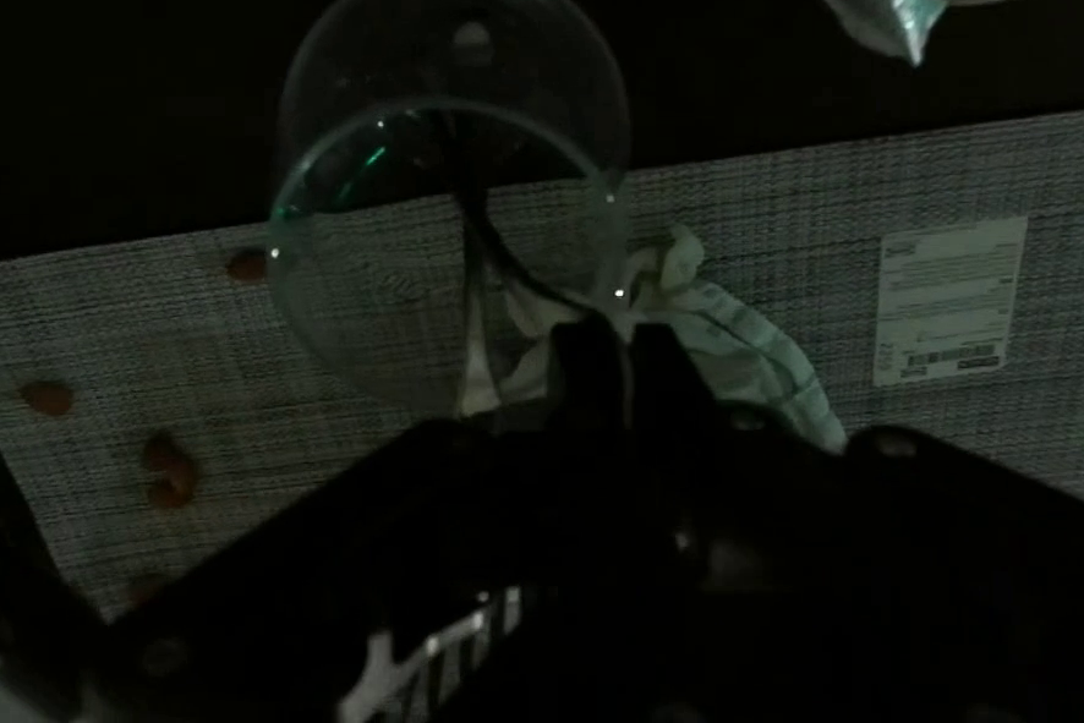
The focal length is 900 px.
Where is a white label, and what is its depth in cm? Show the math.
Position in the image: (948, 266)
Edges: (879, 298), (1014, 305)
Size in the image = sqrt((1014 - 879)**2 + (305 - 298)**2) = 135 px
Actual size ~ 4.5 cm
Depth = focal length * actual size / size in the image = 900 * 4.5 / 135 = 30.0 cm
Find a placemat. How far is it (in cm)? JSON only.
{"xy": [122, 317], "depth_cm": 31.2}
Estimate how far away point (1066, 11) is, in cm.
25.2
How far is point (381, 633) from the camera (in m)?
0.105
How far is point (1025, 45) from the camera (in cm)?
25.7
